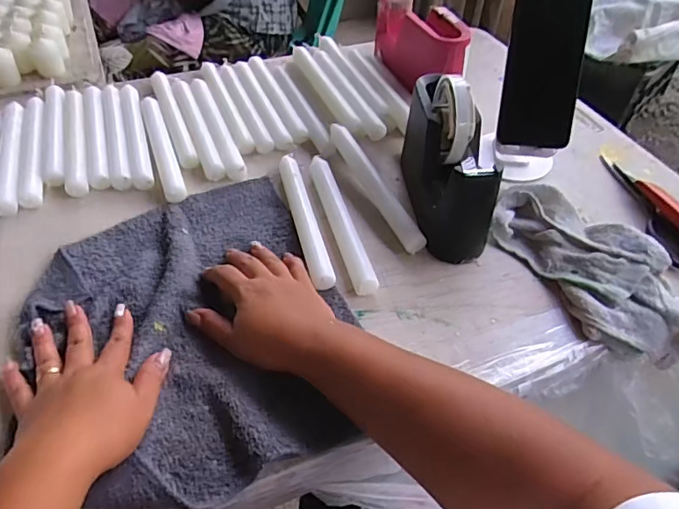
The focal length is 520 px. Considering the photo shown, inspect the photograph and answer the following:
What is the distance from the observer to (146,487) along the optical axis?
336 mm

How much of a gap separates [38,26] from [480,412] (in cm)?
76.6

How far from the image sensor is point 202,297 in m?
0.46

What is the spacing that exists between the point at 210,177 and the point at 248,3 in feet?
2.53

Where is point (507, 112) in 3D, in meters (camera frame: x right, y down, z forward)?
(0.182, -0.154, 0.559)

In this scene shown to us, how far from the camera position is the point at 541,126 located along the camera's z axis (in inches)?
21.65

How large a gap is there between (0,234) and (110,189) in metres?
0.11

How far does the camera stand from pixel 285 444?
357 millimetres

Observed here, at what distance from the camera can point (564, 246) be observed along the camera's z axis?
49.6 cm

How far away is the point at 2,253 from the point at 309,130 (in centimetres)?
35.2

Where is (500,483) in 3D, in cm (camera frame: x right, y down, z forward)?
(9.3, 13.3, 29.7)

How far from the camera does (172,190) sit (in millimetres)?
546

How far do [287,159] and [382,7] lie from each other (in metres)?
0.30

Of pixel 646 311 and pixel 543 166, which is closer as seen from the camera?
pixel 646 311

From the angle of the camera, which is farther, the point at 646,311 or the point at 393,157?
the point at 393,157

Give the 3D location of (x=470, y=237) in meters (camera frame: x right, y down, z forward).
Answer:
(0.126, -0.016, 0.495)

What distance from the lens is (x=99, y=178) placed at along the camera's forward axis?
558 millimetres

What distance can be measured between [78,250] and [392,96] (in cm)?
40.2

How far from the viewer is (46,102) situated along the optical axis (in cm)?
64.4

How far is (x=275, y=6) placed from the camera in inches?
47.87

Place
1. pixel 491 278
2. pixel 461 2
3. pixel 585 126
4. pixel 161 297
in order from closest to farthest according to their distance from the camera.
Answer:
1. pixel 161 297
2. pixel 491 278
3. pixel 585 126
4. pixel 461 2

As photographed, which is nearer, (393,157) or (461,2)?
(393,157)

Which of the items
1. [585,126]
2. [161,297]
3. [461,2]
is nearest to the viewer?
[161,297]
